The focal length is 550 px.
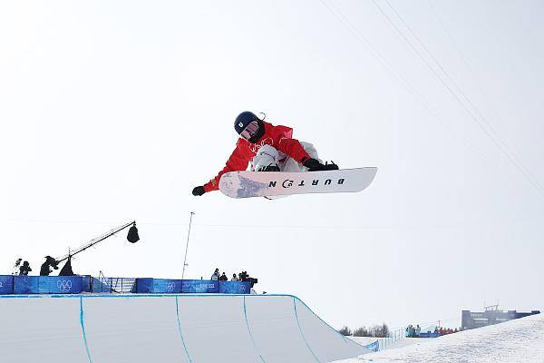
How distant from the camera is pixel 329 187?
27.7ft

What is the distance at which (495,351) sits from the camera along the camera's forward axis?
4.91 m

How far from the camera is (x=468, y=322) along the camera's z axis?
65.6m

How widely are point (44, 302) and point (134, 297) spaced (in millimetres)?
1726

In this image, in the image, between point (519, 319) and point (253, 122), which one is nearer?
point (253, 122)

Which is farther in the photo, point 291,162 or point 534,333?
point 291,162

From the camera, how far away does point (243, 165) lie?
853 cm

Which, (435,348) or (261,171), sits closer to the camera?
(435,348)

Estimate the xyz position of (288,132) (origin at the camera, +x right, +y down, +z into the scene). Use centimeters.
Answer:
(25, -72, 804)

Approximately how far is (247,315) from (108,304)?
3.39 meters

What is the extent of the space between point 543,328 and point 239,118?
5121 mm

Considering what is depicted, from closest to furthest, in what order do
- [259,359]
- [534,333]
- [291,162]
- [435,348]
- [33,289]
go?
[435,348] → [534,333] → [291,162] → [259,359] → [33,289]

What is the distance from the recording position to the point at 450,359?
4.15 meters

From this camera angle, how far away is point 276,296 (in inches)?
473

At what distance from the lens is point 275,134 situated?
7.95 meters

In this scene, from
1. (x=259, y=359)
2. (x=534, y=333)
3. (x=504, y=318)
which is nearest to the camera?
(x=534, y=333)

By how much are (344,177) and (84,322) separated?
424cm

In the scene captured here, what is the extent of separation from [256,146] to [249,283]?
11.2 metres

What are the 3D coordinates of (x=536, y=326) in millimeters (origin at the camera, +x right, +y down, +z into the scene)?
(3838, 2100, 7992)

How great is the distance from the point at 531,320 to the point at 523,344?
402cm

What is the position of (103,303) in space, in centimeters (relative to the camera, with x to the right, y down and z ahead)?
(-243, 176, 794)

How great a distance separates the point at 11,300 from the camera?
265 inches

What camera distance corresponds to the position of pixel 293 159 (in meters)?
8.16
